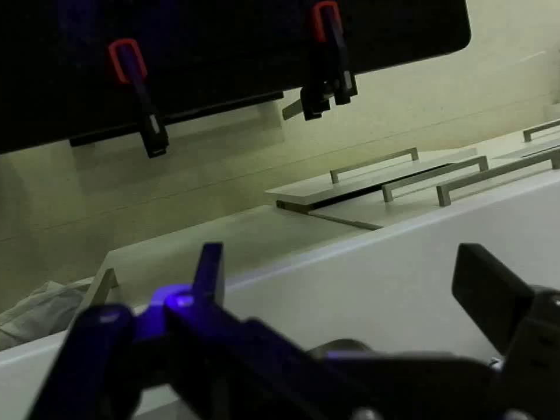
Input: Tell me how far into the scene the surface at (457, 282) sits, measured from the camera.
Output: About 6 inches.
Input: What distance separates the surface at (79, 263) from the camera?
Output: About 46 inches.
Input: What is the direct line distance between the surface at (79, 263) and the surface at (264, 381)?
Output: About 48 inches.
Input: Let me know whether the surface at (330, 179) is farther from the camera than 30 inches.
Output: Yes.
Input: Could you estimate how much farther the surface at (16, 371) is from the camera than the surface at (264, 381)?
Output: About 12 inches.
